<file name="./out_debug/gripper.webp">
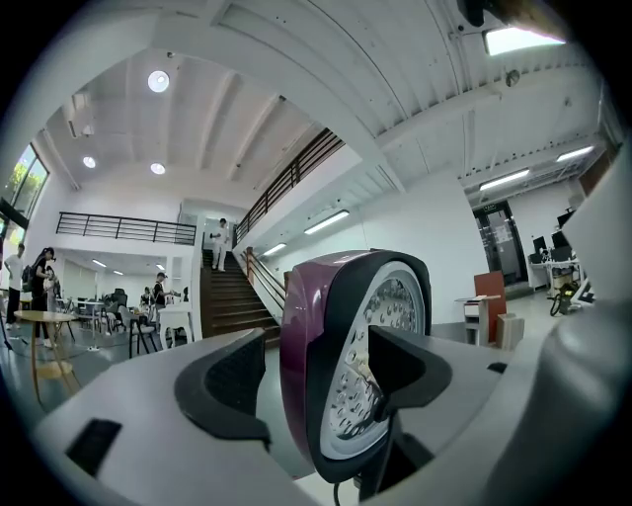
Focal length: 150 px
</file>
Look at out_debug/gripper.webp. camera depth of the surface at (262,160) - 5.42 m.
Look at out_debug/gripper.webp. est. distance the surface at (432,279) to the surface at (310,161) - 3.04 m.
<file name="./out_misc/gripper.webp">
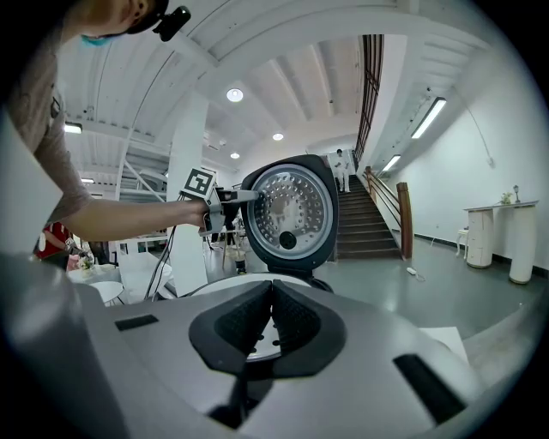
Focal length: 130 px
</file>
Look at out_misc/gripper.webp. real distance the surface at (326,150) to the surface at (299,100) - 2.88 m.
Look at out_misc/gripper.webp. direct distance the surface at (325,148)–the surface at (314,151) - 0.63 m.
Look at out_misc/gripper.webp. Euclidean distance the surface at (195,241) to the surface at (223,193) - 1.01 m.
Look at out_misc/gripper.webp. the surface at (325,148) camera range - 6.27 m.
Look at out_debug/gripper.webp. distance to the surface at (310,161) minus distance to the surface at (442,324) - 0.81 m.
